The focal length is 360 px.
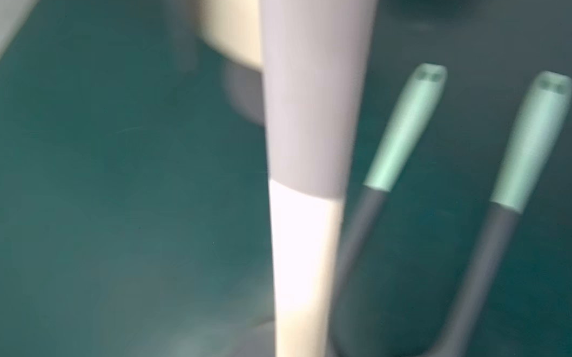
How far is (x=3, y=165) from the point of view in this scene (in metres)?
0.446

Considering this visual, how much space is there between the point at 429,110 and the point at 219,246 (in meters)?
0.217

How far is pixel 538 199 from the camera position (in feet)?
0.890

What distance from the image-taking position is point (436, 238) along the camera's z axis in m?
0.285

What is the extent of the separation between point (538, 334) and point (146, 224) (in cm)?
33.9

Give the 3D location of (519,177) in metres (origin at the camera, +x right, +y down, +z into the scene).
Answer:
(0.178, -0.001, 0.275)

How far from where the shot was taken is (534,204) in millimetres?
272

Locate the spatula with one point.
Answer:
(315, 86)

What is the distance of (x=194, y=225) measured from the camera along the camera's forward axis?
34.9 cm

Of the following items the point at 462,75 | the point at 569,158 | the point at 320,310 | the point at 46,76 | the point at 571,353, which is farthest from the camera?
the point at 46,76

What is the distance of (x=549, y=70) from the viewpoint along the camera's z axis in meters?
0.295

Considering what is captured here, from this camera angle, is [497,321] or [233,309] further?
[233,309]

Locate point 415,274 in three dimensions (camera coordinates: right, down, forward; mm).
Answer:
(101, 69, 282)

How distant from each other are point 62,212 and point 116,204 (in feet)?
0.224

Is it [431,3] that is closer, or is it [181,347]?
[181,347]

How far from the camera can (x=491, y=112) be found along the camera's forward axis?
0.300 metres

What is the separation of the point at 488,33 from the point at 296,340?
1.107 feet

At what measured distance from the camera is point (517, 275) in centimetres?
26.2
